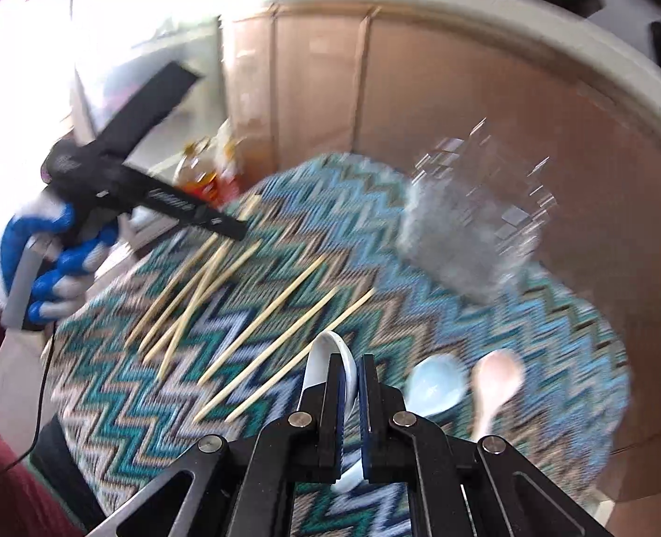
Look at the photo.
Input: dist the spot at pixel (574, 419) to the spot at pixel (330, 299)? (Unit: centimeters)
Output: 31.0
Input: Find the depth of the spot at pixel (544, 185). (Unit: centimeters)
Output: 28.3
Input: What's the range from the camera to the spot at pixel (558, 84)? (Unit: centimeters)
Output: 19.6
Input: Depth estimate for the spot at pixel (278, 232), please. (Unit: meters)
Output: 0.362
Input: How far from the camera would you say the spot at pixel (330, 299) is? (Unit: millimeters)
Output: 300
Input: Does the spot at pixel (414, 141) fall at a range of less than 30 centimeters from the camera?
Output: no
